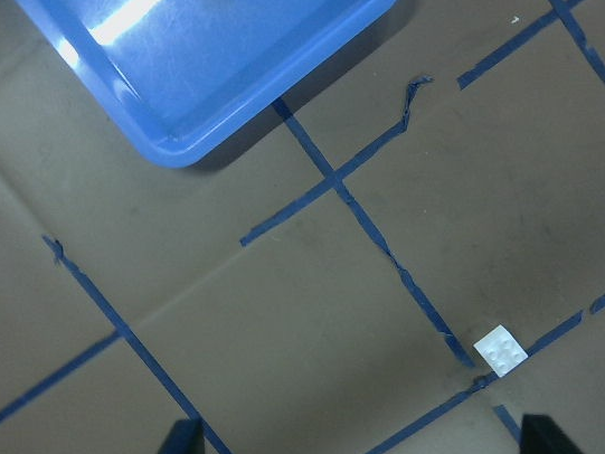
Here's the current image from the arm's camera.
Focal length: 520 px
> What's the left-right separation from the fingertips to the blue tray @ (182, 56) (cm)? No need to be exact.
13cm left.
> What's the forward offset of the blue tray @ (182, 56) from the fingertips along the tool axis (cm)? No need to be exact.
Roughly 31cm.
